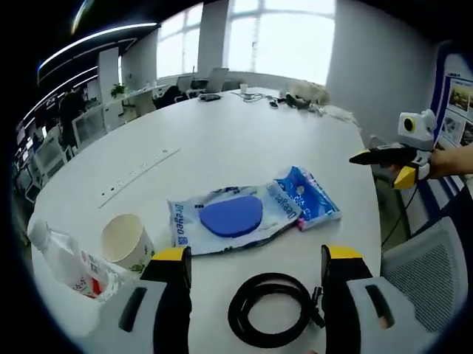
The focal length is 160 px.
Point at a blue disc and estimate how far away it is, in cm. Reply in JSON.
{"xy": [229, 217], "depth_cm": 25.0}
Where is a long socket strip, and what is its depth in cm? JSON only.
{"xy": [136, 174], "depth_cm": 32.8}
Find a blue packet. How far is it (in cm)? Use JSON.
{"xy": [309, 203], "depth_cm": 28.2}
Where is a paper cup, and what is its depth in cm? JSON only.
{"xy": [126, 239], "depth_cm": 13.1}
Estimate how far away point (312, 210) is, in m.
0.268
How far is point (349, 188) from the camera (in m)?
0.353
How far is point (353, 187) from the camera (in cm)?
35.6
